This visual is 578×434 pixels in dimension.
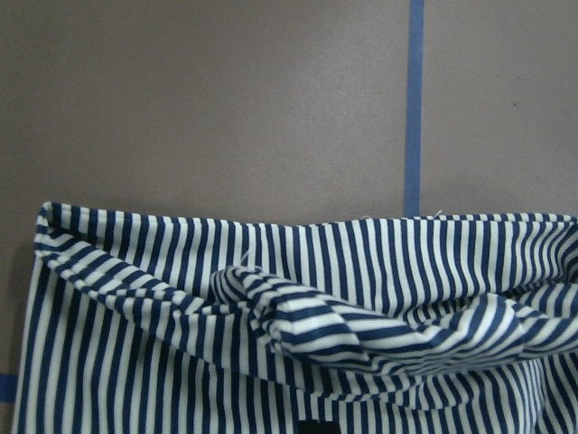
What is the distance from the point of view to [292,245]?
19.8cm

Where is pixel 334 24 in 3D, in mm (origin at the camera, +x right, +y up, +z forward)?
(26, 112, 242)

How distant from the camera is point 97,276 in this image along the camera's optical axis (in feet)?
0.549

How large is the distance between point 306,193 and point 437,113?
10.1 centimetres

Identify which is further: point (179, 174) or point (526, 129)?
point (526, 129)

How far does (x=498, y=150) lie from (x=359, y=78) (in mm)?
98

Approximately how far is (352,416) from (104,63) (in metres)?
0.200

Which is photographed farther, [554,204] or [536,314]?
[554,204]

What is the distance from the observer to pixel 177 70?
0.209m

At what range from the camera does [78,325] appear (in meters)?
0.167

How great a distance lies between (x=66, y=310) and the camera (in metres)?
0.167

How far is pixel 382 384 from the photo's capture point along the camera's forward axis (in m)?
0.180

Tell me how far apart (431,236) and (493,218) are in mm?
40

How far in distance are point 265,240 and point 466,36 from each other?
0.636 feet

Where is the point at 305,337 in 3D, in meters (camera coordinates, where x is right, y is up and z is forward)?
(0.006, -0.043, 0.152)

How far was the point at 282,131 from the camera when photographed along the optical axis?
21.8 centimetres

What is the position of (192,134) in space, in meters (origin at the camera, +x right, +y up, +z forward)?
(-0.047, 0.041, 0.204)

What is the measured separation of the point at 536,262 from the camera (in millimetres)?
221

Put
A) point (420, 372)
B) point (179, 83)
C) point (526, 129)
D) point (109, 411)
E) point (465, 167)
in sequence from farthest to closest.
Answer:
point (526, 129) > point (465, 167) > point (179, 83) > point (420, 372) > point (109, 411)

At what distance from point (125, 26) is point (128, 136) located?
5.7 centimetres

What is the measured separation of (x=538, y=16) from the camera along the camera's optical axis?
0.296 m

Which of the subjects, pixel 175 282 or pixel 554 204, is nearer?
pixel 175 282

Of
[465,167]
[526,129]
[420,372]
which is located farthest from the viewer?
[526,129]
